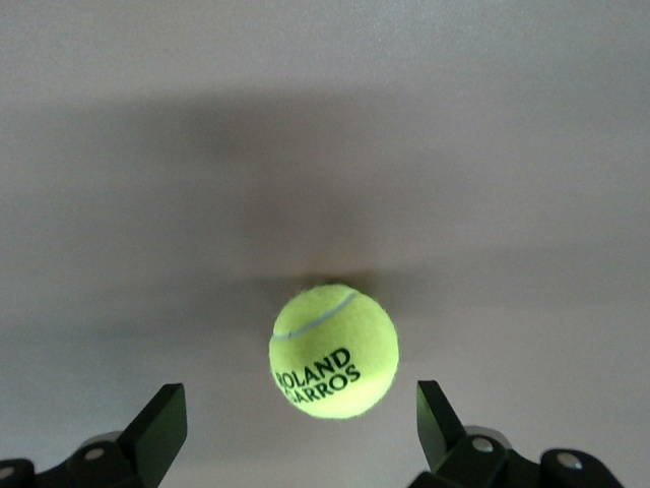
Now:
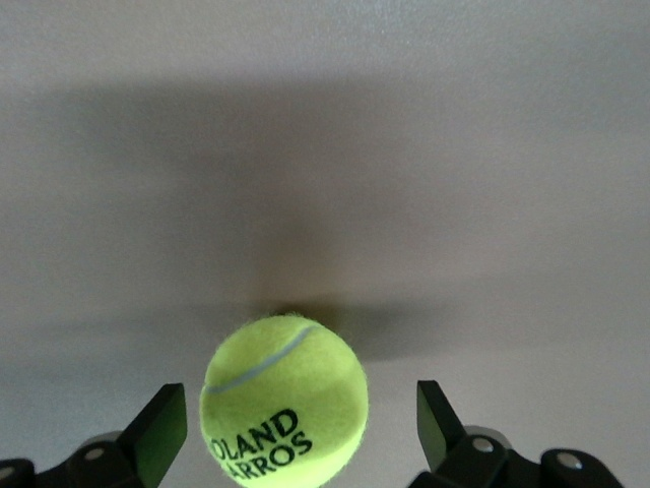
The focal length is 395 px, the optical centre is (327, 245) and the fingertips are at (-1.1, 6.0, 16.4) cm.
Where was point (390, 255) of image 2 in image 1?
[412, 235]
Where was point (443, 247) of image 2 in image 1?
[454, 228]
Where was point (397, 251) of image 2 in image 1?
[417, 232]
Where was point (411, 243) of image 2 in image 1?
[428, 225]
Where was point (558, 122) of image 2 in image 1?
[549, 124]
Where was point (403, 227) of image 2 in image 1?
[421, 211]
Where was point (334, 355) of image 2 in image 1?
[374, 312]
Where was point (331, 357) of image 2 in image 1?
[372, 313]
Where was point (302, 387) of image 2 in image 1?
[353, 333]
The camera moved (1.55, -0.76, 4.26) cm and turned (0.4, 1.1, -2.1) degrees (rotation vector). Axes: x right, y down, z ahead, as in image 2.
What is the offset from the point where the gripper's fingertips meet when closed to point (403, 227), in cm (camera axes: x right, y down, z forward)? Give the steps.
In image 1: (421, 211)
Lens distortion: small, but there's too little parallax to triangulate reliably
Depth by eye ~ 16.3 cm
Right of the camera = (x - centre x) * depth / focal length = (403 - 327) * 16.3 / 395 = 3.1 cm
Down from the camera = (y - centre y) * depth / focal length = (227 - 245) * 16.3 / 395 = -0.7 cm
Offset = (right, down, depth) - fingertips = (3.1, -0.7, 16.3) - (-1.1, 6.0, 16.4) = (4.2, -6.7, -0.1) cm
Between the fingers? no
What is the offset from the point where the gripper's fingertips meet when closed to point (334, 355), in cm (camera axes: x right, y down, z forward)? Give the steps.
In image 1: (374, 312)
Lens distortion: small
With the camera's turn undone = (374, 312) rotated by (-0.4, -1.1, 2.1) degrees = (364, 316)
Disparity in y = 316 - 355 = -39 px
Pixels from centre = 316 - 245 = 71 px
Depth = (focal length * move down - pixels from centre * move ahead) / disparity = (395 * (-0.76) - 71 * 4.26) / (-39) = (-300.2 - 302.46) / (-39) = -602.66 / (-39) = 15.5 cm
Right of the camera = (x - centre x) * depth / focal length = (334 - 327) * 15.5 / 395 = 0.3 cm
Down from the camera = (y - centre y) * depth / focal length = (355 - 245) * 15.5 / 395 = 4.3 cm
Offset = (right, down, depth) - fingertips = (0.3, 4.3, 15.5) - (-1.1, 6.0, 16.4) = (1.4, -1.7, -0.9) cm
Between the fingers? maybe
